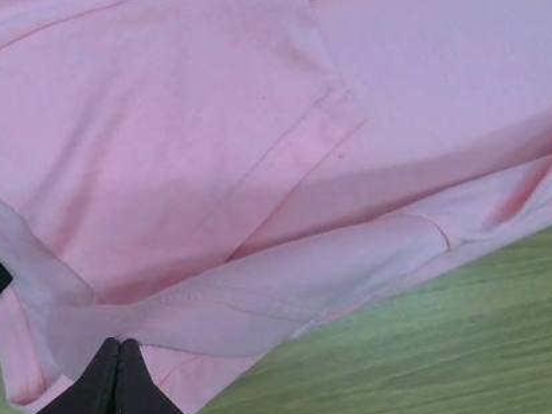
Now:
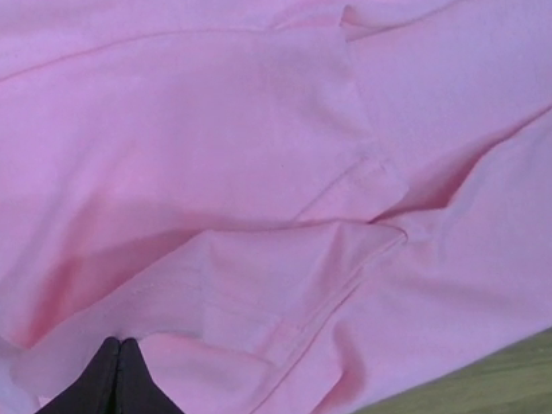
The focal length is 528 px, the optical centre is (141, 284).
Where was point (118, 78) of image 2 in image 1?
[132, 27]
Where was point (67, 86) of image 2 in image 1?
[92, 34]
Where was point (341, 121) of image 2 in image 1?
[310, 61]
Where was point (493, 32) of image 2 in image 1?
out of view
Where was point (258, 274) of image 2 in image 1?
[248, 187]
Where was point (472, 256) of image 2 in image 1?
[429, 176]
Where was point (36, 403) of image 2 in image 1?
[61, 307]
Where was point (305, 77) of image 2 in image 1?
[279, 25]
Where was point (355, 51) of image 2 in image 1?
[318, 6]
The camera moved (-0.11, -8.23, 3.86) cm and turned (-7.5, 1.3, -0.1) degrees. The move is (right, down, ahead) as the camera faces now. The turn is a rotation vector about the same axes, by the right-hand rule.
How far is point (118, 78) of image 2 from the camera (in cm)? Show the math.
Match in image 1: (132, 27)
Lens distortion: small
With the camera's turn undone = (132, 27) rotated by (7.5, -1.3, 0.1) degrees = (119, -65)
Shift in y = -65 - 78 = -143 px
Pixels from centre = -65 - 284 = -349 px
Depth = (focal length · move down - pixels from centre · move ahead) / shift = (528 · (-8.23) - (-349) · 3.86) / (-143) = (-4345.44 - (-1347.14)) / (-143) = -2998.3 / (-143) = 21.0 cm
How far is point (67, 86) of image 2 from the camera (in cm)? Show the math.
Match in image 1: (92, 34)
Lens distortion: small
With the camera's turn undone = (92, 34) rotated by (7.5, -1.3, 0.1) degrees = (76, -58)
Shift in y = -58 - 86 = -144 px
Pixels from centre = -58 - 284 = -342 px
Depth = (focal length · move down - pixels from centre · move ahead) / shift = (528 · (-8.23) - (-342) · 3.86) / (-144) = (-4345.44 - (-1320.12)) / (-144) = -3025.32 / (-144) = 21.0 cm
